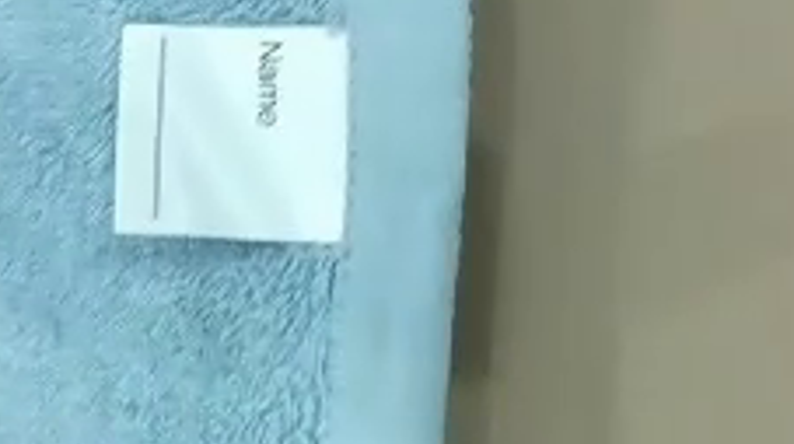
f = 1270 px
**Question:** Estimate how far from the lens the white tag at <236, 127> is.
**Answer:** roughly 18.7 cm

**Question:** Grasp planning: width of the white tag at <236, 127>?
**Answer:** roughly 3.5 cm

